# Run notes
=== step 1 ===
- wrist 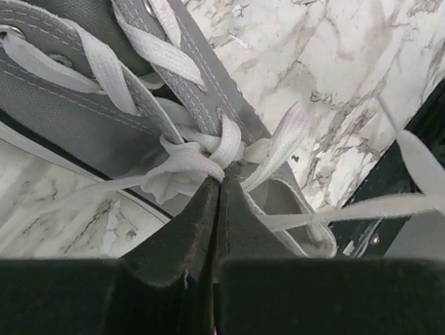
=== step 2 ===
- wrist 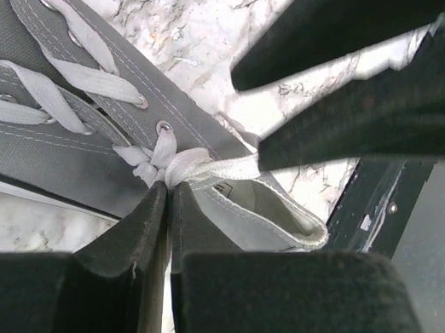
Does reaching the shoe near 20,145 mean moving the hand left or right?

left

